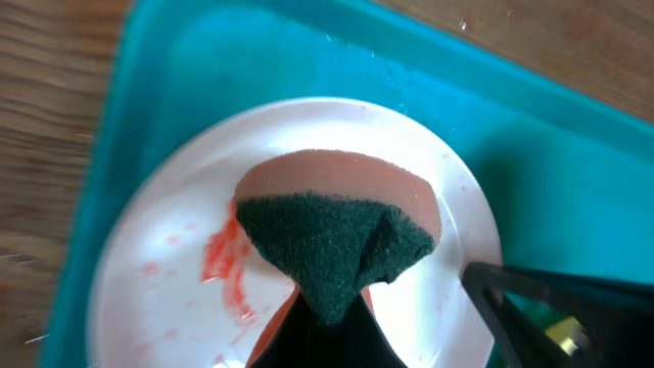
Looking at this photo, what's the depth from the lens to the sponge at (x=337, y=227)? roughly 0.075 m
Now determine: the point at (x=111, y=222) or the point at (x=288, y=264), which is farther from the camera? the point at (x=111, y=222)
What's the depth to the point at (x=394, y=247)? roughly 0.079 m
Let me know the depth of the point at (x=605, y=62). roughly 0.218 m
